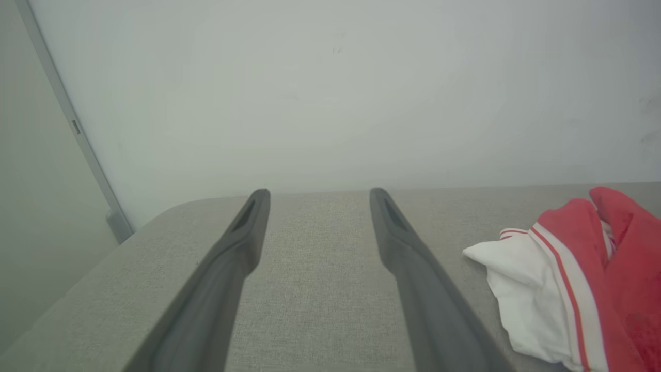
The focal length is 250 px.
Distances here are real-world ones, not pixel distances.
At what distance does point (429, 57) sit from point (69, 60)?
2.873 ft

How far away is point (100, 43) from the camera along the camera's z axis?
1.889ft

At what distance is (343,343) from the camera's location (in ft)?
0.727

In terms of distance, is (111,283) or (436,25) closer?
(111,283)

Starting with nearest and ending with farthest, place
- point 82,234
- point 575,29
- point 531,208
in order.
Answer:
point 531,208
point 575,29
point 82,234

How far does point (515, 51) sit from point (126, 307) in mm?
802

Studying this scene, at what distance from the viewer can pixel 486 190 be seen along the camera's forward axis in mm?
444

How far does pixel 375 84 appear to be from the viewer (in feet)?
1.883

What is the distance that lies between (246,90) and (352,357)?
578 mm

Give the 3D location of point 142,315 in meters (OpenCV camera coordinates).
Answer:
(-0.206, 0.153, 0.270)

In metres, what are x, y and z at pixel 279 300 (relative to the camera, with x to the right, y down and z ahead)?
(-0.052, 0.131, 0.267)

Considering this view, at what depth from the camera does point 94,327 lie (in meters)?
0.264

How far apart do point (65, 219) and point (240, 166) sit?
479 mm

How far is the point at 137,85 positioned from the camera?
2.022 feet

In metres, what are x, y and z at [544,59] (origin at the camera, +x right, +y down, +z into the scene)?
(0.469, -0.259, 0.523)

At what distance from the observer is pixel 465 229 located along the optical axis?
0.343 metres

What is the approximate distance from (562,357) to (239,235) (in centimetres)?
24.7

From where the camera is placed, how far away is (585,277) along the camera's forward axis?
0.602 feet

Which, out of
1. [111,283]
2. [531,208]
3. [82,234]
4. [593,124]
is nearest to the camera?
[111,283]

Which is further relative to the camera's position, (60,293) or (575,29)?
(60,293)

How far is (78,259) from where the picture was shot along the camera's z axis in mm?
661

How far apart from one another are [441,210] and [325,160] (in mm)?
344

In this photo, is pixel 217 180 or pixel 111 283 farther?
pixel 217 180
